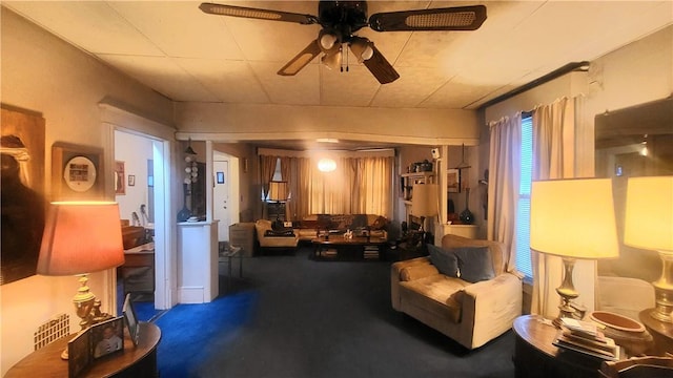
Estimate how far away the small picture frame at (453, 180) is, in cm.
423.4
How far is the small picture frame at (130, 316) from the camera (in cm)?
154.6
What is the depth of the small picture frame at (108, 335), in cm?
140.8
